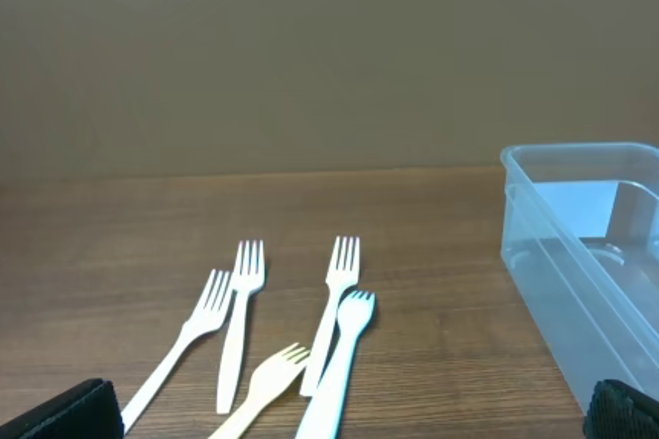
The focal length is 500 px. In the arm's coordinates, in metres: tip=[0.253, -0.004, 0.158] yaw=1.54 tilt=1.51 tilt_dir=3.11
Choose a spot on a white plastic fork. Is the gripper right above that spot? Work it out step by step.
White plastic fork: pixel (205, 323)
Where the gripper would land: below the picture
Offset right in the picture ≈ -0.117 m
Offset up in the picture ≈ 0.225 m
Picture right, in the arm's axes = (cos(yaw), sin(yaw)) = (cos(1.54), sin(1.54)) = (0.031, 1.000)
Picture up, in the arm's axes = (-sin(yaw), cos(yaw)) = (-1.000, 0.031)
Move = offset right * picture right + offset up * picture up = -0.117 * (0.031, 1.000) + 0.225 * (-1.000, 0.031) = (-0.229, -0.110) m
Goal = tip + move = (0.253, -0.004) + (-0.229, -0.110) = (0.024, -0.114) m
Distance to move = sqrt((-0.229)^2 + (-0.110)^2) = 0.254 m
Lined up (within 0.02 m)? 0.254 >= 0.02, so no
